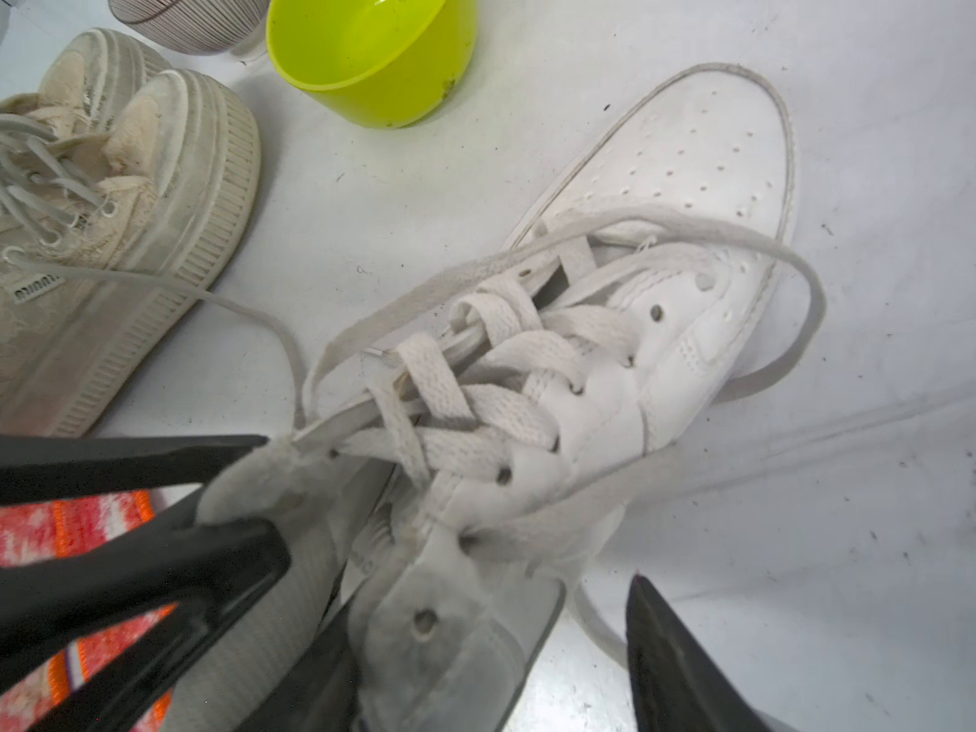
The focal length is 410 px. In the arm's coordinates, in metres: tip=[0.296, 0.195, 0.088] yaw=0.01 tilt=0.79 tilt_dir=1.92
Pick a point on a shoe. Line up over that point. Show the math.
Shoe: at (603, 324)
Where the gripper would land: (510, 600)
Error right in the picture ≈ 0.025 m
Error up in the picture ≈ 0.061 m
Picture right, in the arm's axes = (cos(yaw), sin(yaw)) = (cos(0.01), sin(0.01)) = (1.000, 0.010)
Picture up, in the arm's axes = (-sin(yaw), cos(yaw)) = (-0.010, 1.000)
Move = error right · picture right + error up · picture up = 0.025 · (1.000, 0.010) + 0.061 · (-0.010, 1.000) = (0.024, 0.061) m
Target = tip + move = (0.296, 0.195) + (0.024, 0.061) = (0.320, 0.256) m
Distance to move = √(0.024² + 0.061²) = 0.066 m
Lined up already (within 0.02 m)? 0.066 ≥ 0.02, so no
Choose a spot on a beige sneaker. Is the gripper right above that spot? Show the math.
Beige sneaker: at (135, 199)
Where the gripper would land: (510, 600)
Error right in the picture ≈ -0.224 m
Error up in the picture ≈ 0.163 m
Picture right, in the arm's axes = (cos(yaw), sin(yaw)) = (cos(0.01), sin(0.01)) = (1.000, 0.010)
Picture up, in the arm's axes = (-sin(yaw), cos(yaw)) = (-0.010, 1.000)
Move = error right · picture right + error up · picture up = -0.224 · (1.000, 0.010) + 0.163 · (-0.010, 1.000) = (-0.226, 0.161) m
Target = tip + move = (0.296, 0.195) + (-0.226, 0.161) = (0.070, 0.356) m
Distance to move = √((-0.226)² + 0.161²) = 0.277 m
Lined up (within 0.02 m)? 0.277 ≥ 0.02, so no
